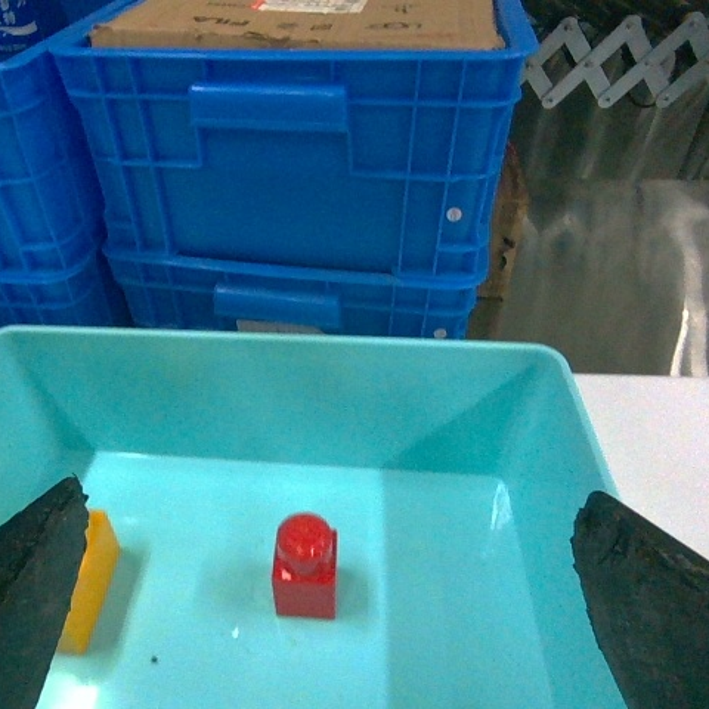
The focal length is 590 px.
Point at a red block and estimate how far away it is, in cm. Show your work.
Position in the image: (305, 564)
Edge pixels: (274, 565), (336, 566)
Size in pixels = sqrt((336 - 274)**2 + (566 - 565)**2) = 62 px
Physical size ~ 3.0 cm
Distance from the camera = focal length * physical size / size in pixels = 590 * 3.0 / 62 = 28.5 cm
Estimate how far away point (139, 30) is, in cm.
41.6
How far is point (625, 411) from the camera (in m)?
0.41
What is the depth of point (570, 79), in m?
1.16
